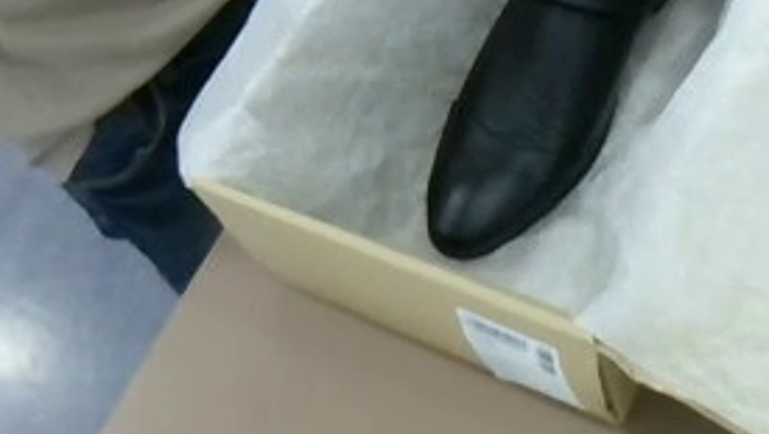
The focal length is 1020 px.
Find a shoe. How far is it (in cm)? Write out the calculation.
Position in the image: (527, 124)
Edges: (502, 13), (622, 73)
Size in the image = √((622 − 502)² + (73 − 13)²) = 134 px
Actual size ≈ 7.2 cm
Distance from the camera = focal length × actual size ÷ size in the image = 1020 × 7.2 ÷ 134 = 54.8 cm
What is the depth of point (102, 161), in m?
0.786
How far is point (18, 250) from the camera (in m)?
1.887
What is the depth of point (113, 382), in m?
1.711
